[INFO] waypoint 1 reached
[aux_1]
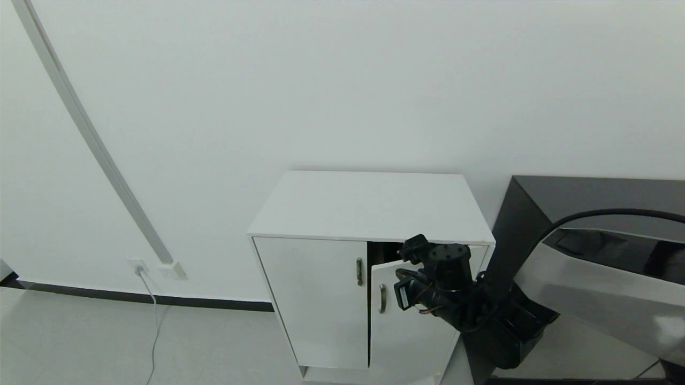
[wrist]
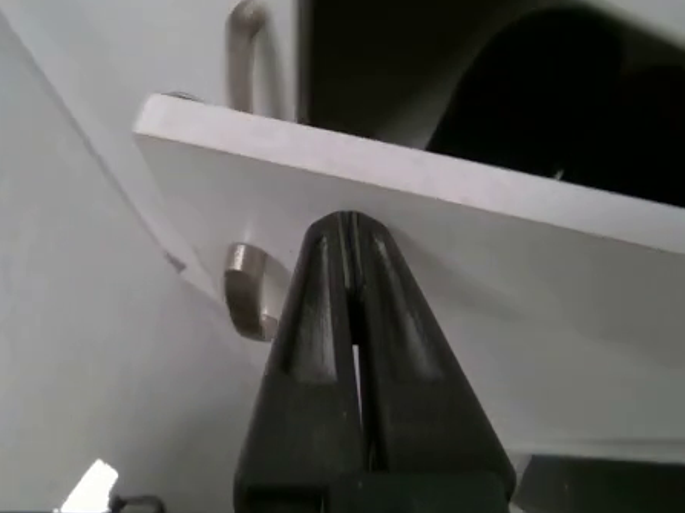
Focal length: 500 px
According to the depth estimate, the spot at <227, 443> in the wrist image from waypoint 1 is 928 mm from the camera.
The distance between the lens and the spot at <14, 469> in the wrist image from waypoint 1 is 876 mm.
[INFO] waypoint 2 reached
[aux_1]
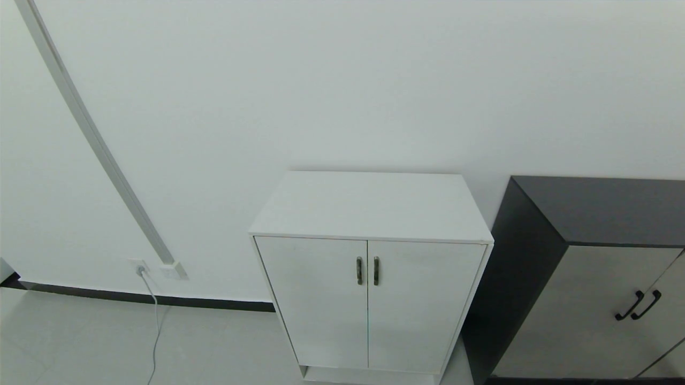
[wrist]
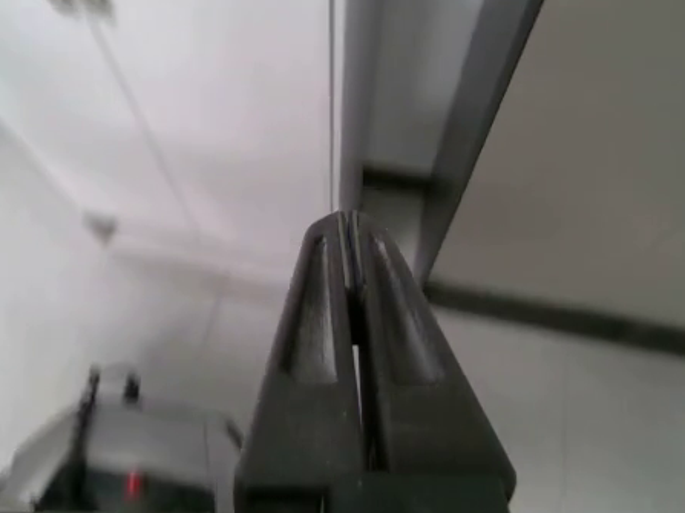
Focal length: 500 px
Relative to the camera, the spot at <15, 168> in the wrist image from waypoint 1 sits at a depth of 1057 mm.
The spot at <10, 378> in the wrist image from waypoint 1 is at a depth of 927 mm.
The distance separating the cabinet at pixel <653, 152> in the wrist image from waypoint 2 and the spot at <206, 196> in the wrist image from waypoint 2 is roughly 734 mm.
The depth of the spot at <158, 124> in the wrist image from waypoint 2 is 771 mm.
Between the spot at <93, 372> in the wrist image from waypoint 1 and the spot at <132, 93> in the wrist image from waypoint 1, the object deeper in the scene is the spot at <93, 372> in the wrist image from waypoint 1.
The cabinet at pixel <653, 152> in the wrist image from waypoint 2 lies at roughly 651 mm from the camera.
